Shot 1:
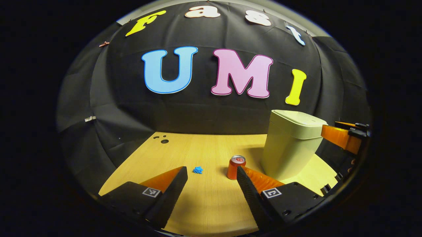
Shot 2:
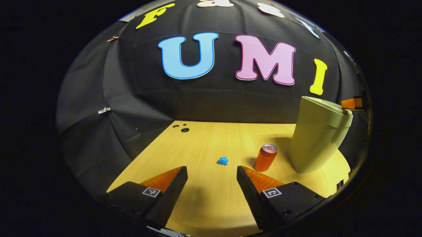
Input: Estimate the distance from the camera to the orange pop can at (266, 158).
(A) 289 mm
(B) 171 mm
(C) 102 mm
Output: (A) 289 mm
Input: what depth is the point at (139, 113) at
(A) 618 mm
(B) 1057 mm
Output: (A) 618 mm
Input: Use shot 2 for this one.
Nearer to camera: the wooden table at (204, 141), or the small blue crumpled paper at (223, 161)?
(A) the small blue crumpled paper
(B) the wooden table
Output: (A) the small blue crumpled paper
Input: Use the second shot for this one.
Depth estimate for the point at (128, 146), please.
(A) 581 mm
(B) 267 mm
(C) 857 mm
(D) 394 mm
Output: (A) 581 mm
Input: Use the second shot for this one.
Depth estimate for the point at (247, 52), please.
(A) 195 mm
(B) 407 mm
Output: (B) 407 mm
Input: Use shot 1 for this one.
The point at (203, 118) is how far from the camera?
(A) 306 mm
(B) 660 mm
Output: (B) 660 mm
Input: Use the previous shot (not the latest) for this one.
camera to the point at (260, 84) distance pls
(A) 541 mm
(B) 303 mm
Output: (A) 541 mm
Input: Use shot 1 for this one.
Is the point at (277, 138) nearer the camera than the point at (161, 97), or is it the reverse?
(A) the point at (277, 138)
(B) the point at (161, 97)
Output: (A) the point at (277, 138)
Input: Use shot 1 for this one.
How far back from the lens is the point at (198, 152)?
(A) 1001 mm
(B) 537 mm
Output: (B) 537 mm
